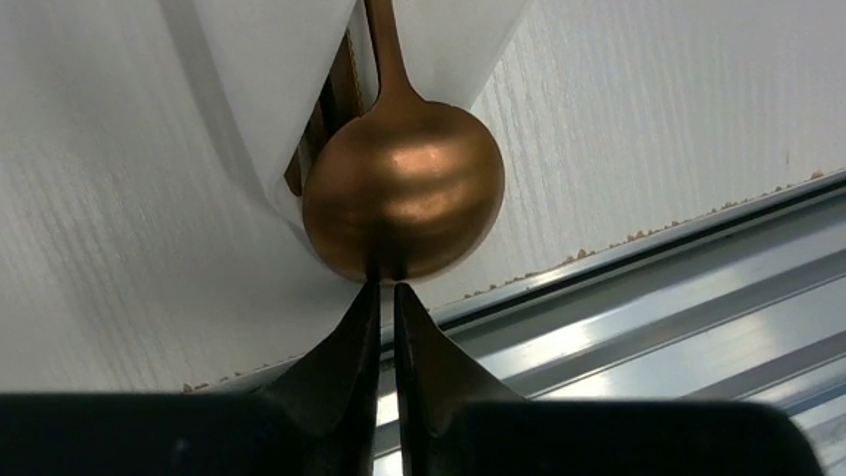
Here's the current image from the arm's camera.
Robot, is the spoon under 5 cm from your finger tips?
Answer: Yes.
